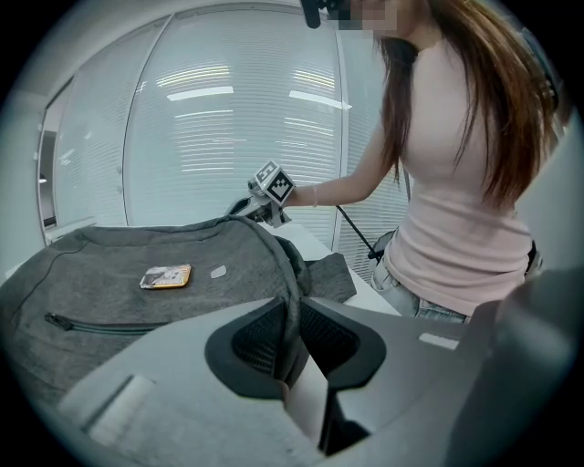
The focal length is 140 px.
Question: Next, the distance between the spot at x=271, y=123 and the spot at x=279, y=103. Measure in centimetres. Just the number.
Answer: 11

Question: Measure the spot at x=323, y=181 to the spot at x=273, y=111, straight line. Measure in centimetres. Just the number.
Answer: 39

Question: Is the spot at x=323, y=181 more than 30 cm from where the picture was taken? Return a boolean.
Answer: True

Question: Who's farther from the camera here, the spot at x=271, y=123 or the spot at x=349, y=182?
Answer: spot at x=271, y=123

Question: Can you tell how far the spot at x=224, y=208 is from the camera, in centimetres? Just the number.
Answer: 57

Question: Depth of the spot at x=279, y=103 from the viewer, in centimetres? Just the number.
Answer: 49

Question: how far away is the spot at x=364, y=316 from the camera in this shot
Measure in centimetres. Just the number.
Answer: 7

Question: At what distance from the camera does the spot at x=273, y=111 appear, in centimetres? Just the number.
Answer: 49

